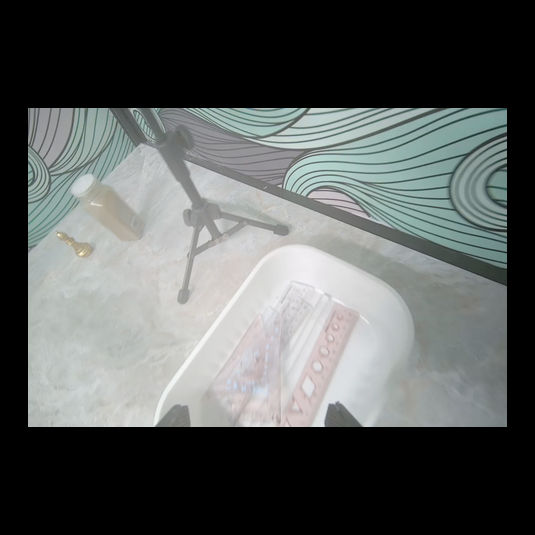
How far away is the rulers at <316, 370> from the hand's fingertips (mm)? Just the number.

174

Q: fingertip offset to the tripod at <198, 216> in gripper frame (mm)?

left 79 / up 48 / forward 242

